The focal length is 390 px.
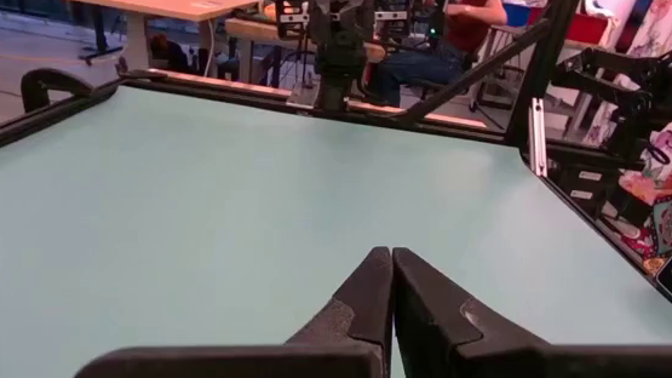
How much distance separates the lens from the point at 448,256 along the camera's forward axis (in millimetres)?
385

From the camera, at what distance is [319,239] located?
38.2 cm

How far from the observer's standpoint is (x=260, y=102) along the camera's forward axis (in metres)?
0.716

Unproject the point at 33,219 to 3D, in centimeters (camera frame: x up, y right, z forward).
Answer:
(-2.7, -26.3, 35.0)

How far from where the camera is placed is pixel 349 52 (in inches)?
25.85

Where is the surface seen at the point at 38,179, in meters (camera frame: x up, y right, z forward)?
(0.009, -0.301, 0.408)

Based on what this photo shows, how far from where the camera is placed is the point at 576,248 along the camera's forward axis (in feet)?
1.417

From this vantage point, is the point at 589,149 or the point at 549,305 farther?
the point at 589,149

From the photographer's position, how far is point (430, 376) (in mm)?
69

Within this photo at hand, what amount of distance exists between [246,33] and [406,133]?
1434 mm

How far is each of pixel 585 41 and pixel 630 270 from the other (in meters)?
2.438

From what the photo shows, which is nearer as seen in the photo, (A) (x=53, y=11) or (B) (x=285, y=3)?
(B) (x=285, y=3)

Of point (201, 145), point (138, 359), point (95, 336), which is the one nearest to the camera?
point (138, 359)

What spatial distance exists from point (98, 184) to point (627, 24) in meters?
3.141

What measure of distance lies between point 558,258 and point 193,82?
2.230ft

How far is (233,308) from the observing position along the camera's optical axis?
0.287 metres

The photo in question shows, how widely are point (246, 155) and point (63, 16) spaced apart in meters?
4.343

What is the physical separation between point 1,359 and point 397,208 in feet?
1.175

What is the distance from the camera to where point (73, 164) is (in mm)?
445

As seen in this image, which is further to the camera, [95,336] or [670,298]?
[670,298]

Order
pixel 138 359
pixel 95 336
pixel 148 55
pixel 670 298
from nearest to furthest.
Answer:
pixel 138 359 < pixel 95 336 < pixel 670 298 < pixel 148 55

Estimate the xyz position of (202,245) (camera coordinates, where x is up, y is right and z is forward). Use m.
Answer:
(-0.050, -0.116, 0.348)

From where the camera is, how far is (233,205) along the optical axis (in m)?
0.415
